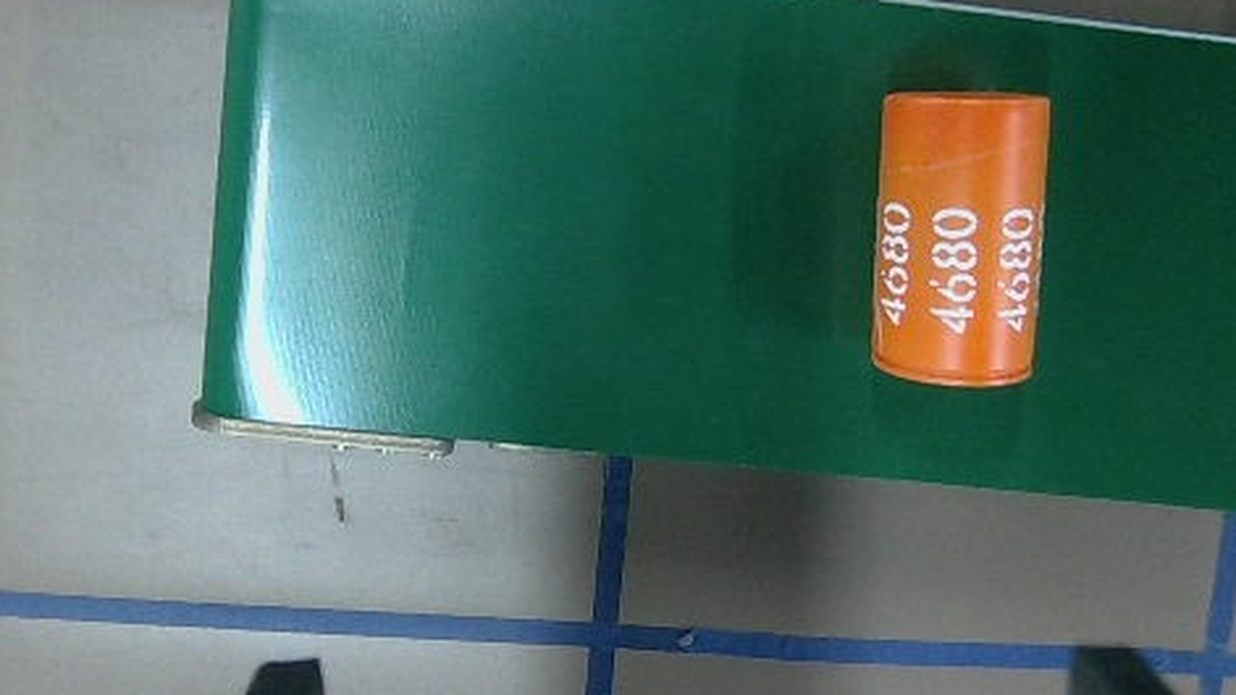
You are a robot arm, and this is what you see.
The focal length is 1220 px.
distance from camera to the orange cylinder? Use millimeters. Roughly is fine. Answer: 322
What length does the orange cylinder have? Use millimeters. Roughly is fine. Answer: 77
What width must the gripper clear to close on the orange cylinder? Use millimeters. Roughly is fine. Answer: 43
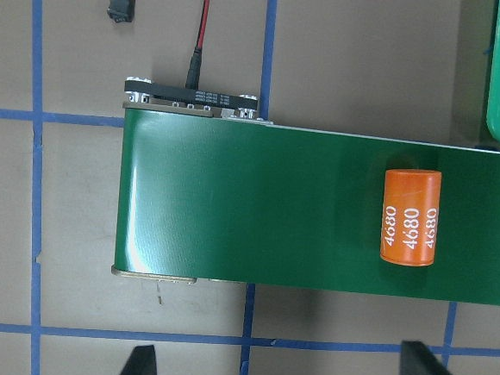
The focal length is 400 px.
distance from camera to the orange cylinder? Use millimeters. Roughly is fine. Answer: 335
